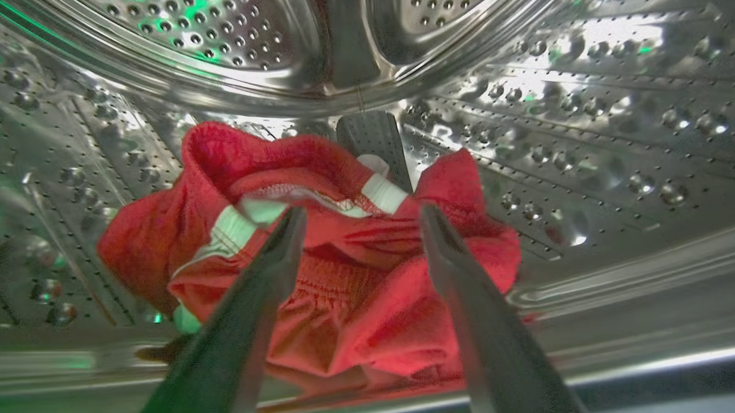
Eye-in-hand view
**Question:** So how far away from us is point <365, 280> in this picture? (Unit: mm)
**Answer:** 140

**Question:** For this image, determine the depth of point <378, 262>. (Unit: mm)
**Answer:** 145

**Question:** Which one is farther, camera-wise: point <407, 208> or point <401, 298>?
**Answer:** point <407, 208>

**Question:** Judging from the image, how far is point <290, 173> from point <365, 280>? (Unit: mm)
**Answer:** 71

